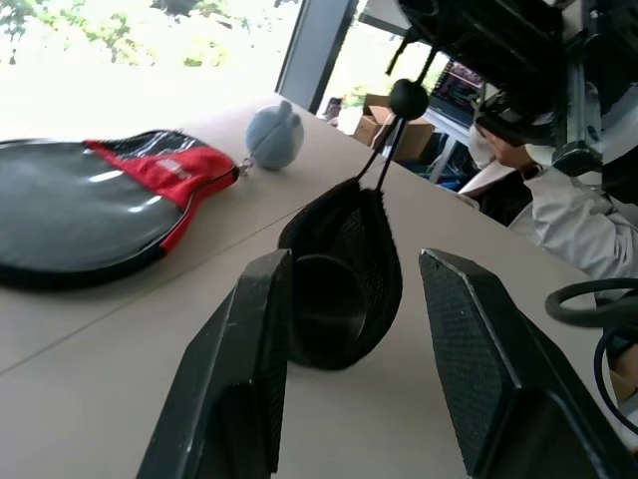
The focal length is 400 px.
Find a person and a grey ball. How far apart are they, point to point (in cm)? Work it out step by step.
Person: at (567, 210), depth ≈ 73.6 cm
Grey ball: at (274, 135), depth ≈ 47.1 cm
Difference in the image plane ≈ 52.8 cm
Depth difference = 73.6 - 47.1 = 26.5 cm
Total distance = sqrt(difference in the image plane^2 + depth difference^2) = sqrt(52.8^2 + 26.5^2) = 59.1 cm
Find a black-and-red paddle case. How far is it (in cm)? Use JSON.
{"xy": [91, 206], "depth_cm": 32.2}
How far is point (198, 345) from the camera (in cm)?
6.7
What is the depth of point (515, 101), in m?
0.18
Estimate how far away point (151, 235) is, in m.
0.32
